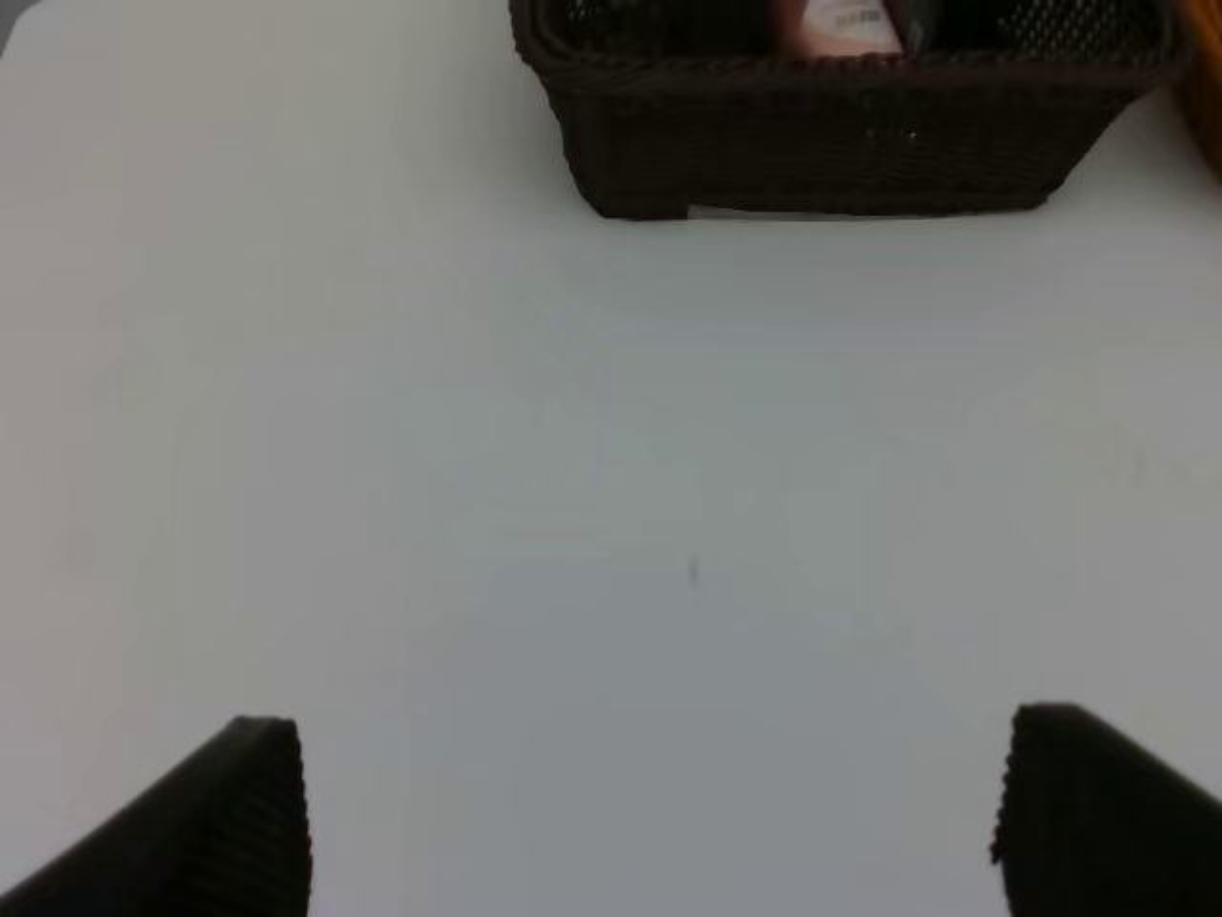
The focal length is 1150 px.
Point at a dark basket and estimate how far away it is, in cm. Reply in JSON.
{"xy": [841, 134], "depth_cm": 52.4}
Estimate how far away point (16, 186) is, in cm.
55.6
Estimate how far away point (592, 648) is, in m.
0.442
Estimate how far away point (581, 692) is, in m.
0.432
